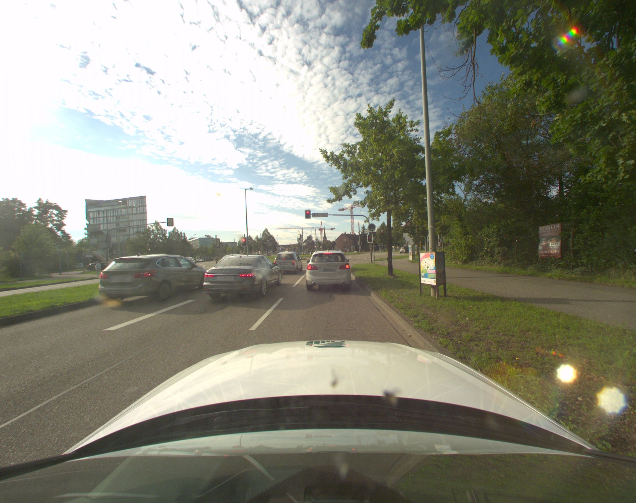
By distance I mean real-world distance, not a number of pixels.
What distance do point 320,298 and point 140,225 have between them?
2877 centimetres

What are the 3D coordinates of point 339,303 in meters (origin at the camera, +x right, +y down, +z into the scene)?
(0.50, 1.54, 7.01)

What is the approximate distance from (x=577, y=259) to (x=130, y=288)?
14.1 meters

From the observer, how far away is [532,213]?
9940 millimetres

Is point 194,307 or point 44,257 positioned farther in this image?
point 44,257

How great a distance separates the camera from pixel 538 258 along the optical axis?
9.05 m

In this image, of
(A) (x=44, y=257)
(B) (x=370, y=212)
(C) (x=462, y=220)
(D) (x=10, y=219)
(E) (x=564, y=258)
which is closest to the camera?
(E) (x=564, y=258)

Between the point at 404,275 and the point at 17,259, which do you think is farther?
the point at 17,259

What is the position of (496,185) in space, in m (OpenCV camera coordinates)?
(7.16, -2.61, 9.82)

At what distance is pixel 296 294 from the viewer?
8.74m

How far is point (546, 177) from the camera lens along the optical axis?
780cm

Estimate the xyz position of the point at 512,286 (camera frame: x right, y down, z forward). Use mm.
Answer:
(5692, 1092, 7135)

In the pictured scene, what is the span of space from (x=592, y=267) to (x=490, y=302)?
475cm

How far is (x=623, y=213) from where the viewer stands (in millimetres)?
6452

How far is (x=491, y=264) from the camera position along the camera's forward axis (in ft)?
37.9

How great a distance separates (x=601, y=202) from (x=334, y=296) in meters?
8.46

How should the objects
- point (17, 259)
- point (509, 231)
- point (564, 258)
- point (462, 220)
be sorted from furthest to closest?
1. point (17, 259)
2. point (462, 220)
3. point (509, 231)
4. point (564, 258)

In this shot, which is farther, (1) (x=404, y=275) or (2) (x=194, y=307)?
(1) (x=404, y=275)

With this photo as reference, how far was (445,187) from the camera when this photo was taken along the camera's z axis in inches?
331

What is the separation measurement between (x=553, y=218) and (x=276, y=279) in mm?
11645

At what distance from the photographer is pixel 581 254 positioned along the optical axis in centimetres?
746

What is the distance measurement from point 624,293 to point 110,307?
44.4ft

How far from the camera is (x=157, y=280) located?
25.2 ft
